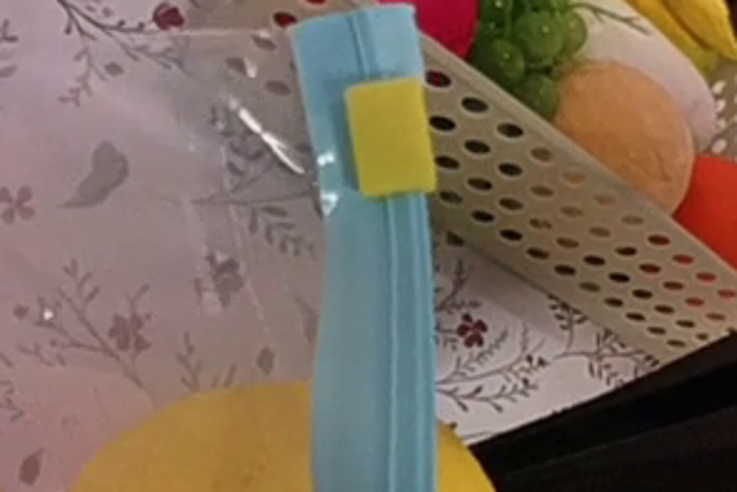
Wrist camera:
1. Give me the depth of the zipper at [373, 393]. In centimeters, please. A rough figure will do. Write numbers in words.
Nine centimetres.
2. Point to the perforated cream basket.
[465, 143]
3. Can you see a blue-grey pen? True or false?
False.
